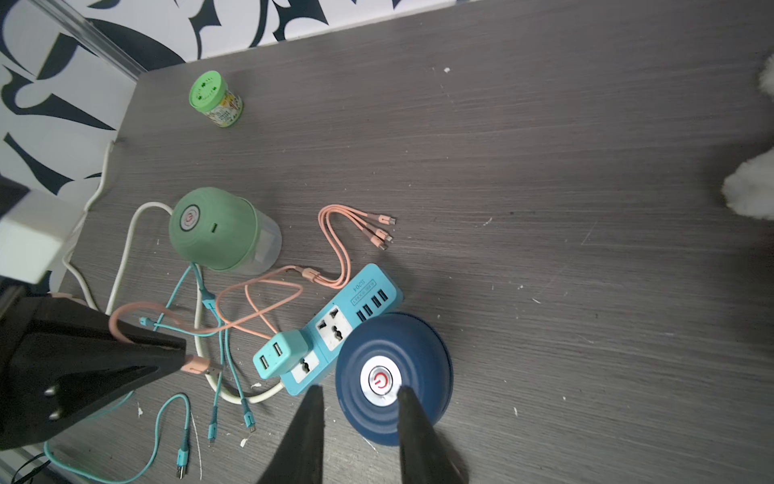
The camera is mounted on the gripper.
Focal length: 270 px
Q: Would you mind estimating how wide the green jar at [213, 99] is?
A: About 5.7 cm.
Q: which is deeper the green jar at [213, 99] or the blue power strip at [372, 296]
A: The green jar.
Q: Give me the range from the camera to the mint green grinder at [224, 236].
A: About 28.8 cm.
